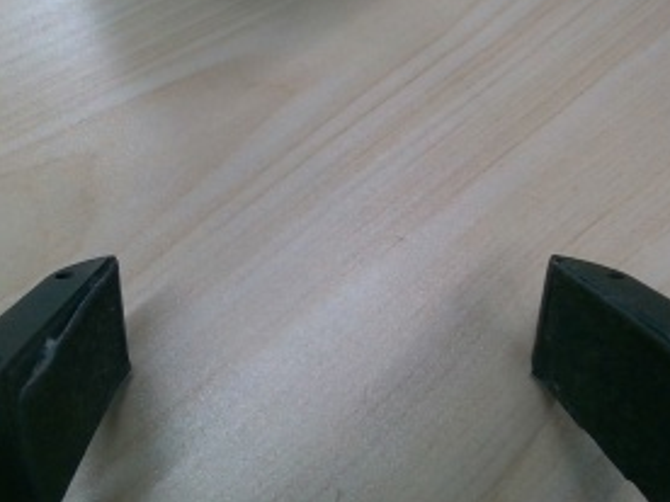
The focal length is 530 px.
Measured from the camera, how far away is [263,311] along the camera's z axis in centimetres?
10.9

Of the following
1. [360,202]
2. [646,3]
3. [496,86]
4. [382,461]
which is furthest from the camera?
[646,3]

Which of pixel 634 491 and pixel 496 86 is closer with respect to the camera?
pixel 634 491

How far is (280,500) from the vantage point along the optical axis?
9.2 centimetres

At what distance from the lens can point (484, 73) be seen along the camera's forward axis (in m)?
0.147

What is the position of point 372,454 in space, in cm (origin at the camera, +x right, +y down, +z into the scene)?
(0.7, 3.7, 9.7)

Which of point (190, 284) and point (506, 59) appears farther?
point (506, 59)

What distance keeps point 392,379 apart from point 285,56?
3.60 inches

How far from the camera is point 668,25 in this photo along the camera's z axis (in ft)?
0.533

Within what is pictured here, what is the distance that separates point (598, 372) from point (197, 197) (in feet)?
0.283

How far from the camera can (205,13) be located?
150mm

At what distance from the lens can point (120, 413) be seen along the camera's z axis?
97 mm

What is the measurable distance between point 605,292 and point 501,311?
3.4 centimetres

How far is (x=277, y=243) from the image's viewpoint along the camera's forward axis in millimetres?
117

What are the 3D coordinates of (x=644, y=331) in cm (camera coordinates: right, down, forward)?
(4.0, 1.0, 7.2)

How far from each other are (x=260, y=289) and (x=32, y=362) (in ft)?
0.180

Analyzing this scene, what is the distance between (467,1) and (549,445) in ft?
0.413

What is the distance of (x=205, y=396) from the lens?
99 mm

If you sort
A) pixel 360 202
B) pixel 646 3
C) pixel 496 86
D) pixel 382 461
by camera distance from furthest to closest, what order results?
pixel 646 3, pixel 496 86, pixel 360 202, pixel 382 461

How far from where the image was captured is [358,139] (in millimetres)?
133

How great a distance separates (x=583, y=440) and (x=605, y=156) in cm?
7.0

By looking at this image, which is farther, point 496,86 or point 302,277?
point 496,86

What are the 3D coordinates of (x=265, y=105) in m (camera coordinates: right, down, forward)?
(-0.018, -0.038, 0.135)
